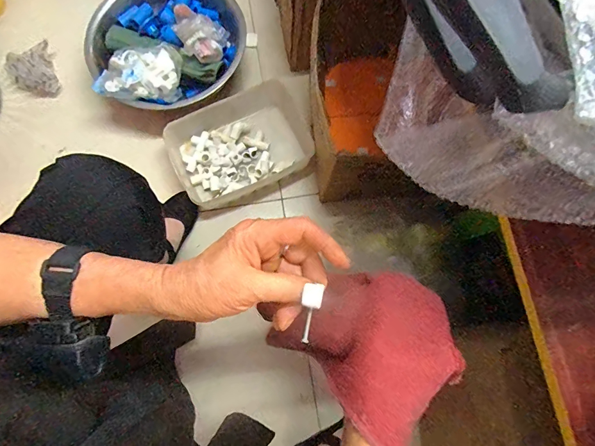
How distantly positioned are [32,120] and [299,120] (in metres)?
0.681

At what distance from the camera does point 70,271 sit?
0.868 ft

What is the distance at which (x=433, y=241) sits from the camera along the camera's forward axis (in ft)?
2.115

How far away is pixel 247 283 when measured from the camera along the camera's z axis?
0.245m

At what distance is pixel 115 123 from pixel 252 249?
2.544ft

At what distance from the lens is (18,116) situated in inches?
33.80

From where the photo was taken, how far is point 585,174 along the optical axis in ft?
0.583

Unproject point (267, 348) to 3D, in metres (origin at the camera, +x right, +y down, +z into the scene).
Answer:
(-0.064, 0.261, 0.742)

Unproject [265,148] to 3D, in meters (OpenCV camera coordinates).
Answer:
(-0.076, -0.170, 0.814)

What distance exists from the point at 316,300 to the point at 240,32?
2.370 ft

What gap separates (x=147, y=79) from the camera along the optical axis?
73.2 cm

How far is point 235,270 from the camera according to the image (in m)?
0.247

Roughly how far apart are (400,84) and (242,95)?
0.543m

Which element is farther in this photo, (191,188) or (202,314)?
(191,188)

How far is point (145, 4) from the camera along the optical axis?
0.818 metres

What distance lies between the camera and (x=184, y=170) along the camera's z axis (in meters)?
0.802

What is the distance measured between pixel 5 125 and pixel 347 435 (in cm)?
103.9

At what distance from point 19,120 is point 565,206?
1.099m

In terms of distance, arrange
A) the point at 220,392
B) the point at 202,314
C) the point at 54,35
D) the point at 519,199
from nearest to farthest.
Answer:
the point at 519,199 < the point at 202,314 < the point at 220,392 < the point at 54,35

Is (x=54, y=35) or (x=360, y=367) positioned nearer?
(x=360, y=367)

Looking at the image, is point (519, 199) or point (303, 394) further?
point (303, 394)

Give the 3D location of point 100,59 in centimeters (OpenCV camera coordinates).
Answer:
(-45.1, -37.4, 79.5)

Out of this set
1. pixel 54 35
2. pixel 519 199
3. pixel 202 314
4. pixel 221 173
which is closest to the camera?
pixel 519 199
